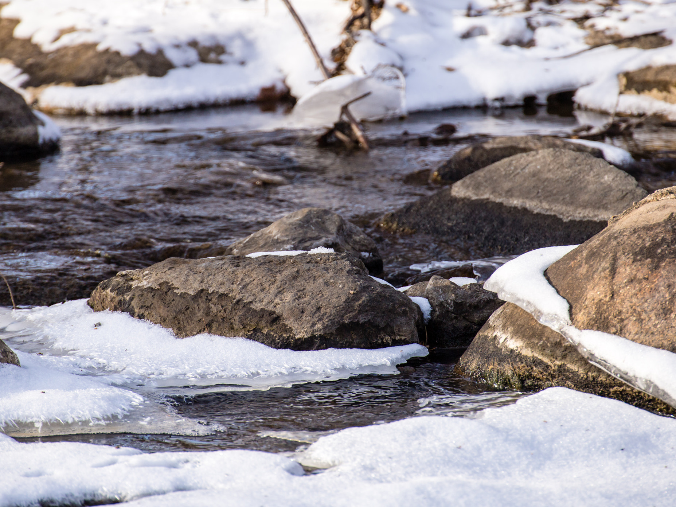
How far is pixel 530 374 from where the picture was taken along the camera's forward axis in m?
5.61

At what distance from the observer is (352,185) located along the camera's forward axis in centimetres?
1531

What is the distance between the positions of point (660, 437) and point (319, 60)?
1637cm

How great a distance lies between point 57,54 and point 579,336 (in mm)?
25867

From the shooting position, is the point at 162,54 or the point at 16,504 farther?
the point at 162,54

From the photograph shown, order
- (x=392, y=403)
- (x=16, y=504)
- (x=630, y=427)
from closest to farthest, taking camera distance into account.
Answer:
(x=16, y=504)
(x=630, y=427)
(x=392, y=403)

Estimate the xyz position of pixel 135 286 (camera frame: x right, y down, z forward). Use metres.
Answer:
(-1.20, 0.19, 7.52)

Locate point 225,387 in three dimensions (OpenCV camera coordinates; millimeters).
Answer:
(-519, 618, 5824)

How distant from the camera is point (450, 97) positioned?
26.4 meters

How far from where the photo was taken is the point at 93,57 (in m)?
28.6

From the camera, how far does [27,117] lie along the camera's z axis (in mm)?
18943

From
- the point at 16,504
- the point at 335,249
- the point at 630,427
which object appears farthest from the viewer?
the point at 335,249

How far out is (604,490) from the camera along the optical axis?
12.6 ft

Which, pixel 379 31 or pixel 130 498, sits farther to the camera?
pixel 379 31

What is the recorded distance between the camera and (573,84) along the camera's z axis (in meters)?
26.6

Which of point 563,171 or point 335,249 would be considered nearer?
point 335,249

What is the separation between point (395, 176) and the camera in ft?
52.4

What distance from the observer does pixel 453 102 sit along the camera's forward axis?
26.3 meters

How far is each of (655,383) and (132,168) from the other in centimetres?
1285

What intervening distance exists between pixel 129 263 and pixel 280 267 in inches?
125

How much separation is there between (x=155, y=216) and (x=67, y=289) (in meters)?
3.80

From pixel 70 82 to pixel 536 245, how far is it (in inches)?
782

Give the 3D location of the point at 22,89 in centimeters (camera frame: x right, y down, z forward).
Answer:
(-708, -369, 2844)
